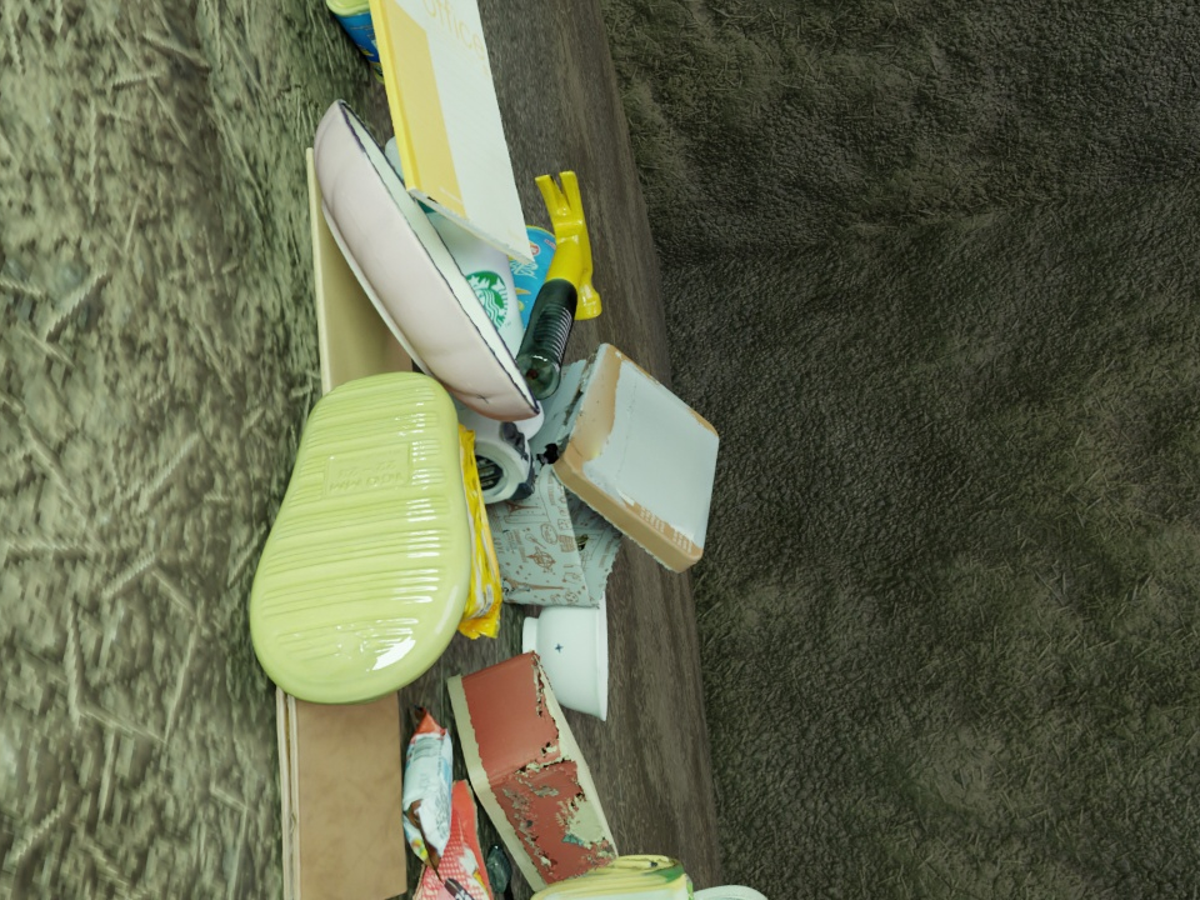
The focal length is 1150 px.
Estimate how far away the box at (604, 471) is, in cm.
90.1
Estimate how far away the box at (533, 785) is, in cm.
74.8
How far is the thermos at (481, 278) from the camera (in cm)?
75.5
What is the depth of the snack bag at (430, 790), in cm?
60.7
